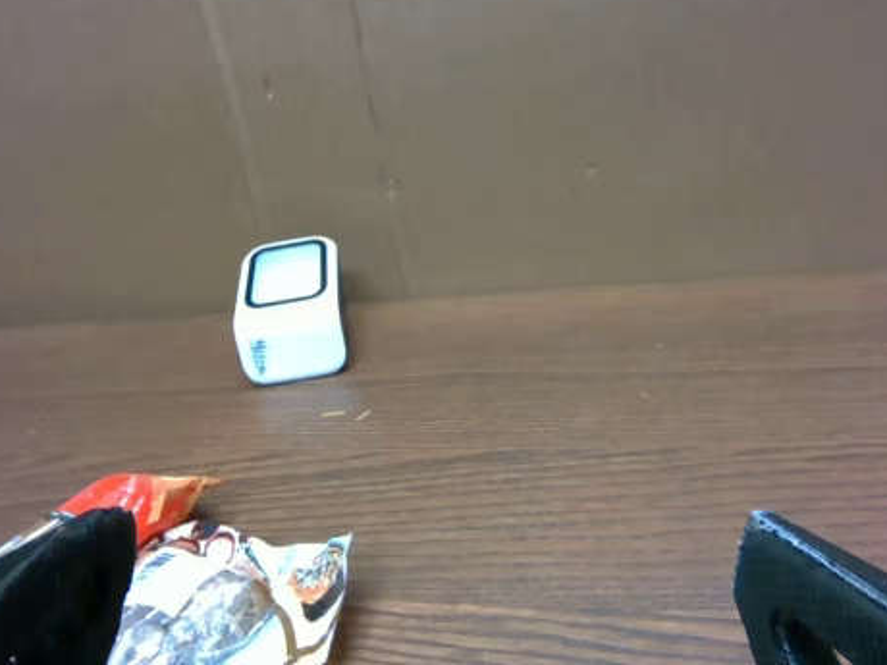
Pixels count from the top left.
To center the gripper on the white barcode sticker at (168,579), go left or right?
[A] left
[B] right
[A]
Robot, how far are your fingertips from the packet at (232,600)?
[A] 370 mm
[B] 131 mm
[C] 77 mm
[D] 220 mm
[D]
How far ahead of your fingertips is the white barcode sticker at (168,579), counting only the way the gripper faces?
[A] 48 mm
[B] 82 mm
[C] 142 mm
[C]
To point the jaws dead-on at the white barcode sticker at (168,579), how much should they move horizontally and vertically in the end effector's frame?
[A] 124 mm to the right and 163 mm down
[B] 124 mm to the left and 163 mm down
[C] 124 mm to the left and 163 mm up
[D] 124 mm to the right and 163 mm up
[B]
